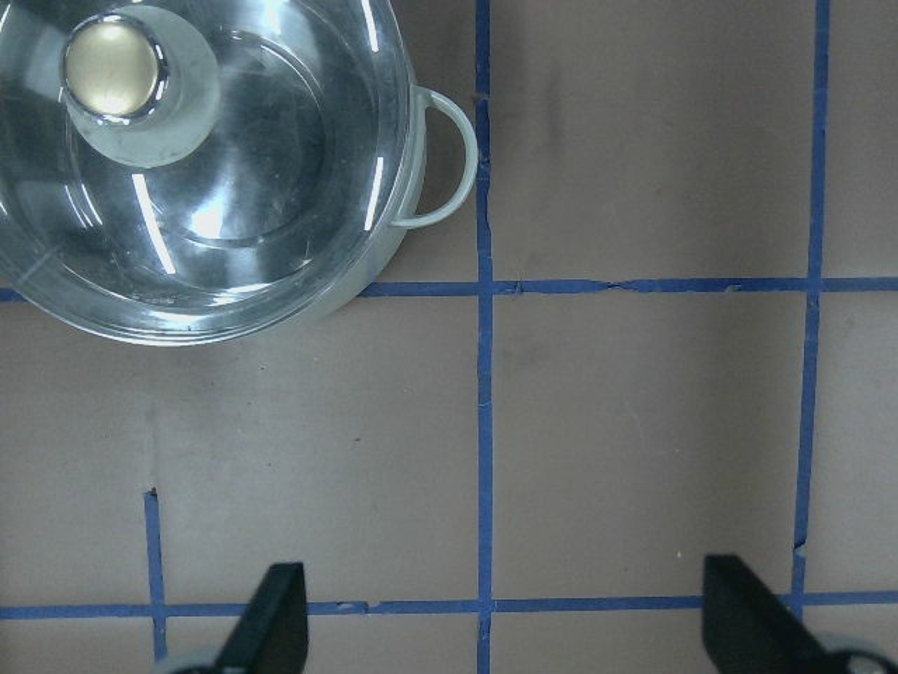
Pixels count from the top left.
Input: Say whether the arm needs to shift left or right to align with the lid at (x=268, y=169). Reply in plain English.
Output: The side of the gripper that the lid at (x=268, y=169) is on is the left.
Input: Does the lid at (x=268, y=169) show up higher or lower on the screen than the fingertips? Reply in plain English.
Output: The lid at (x=268, y=169) is higher in the 2D image.
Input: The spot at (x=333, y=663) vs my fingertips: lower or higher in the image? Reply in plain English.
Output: In the image, the spot at (x=333, y=663) appears lower than the fingertips.
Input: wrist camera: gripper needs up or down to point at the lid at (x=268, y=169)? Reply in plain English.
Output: For the jaws to point directly at the lid at (x=268, y=169), the camera frame direction is up.
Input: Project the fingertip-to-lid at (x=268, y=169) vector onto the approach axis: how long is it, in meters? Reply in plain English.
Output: Ignoring sideways offset, the lid at (x=268, y=169) is ahead of the fingertips along the approach axis by 0.255 m.
